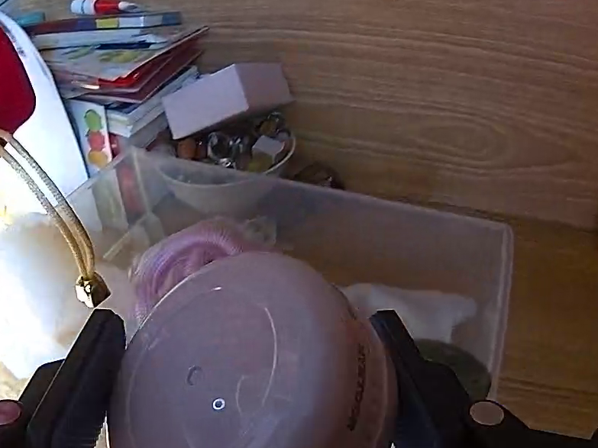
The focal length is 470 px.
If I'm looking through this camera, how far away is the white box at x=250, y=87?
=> In camera coordinates, the white box at x=250, y=87 has a depth of 32.1 centimetres.
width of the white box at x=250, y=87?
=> Side to side, the width of the white box at x=250, y=87 is about 3.5 centimetres.
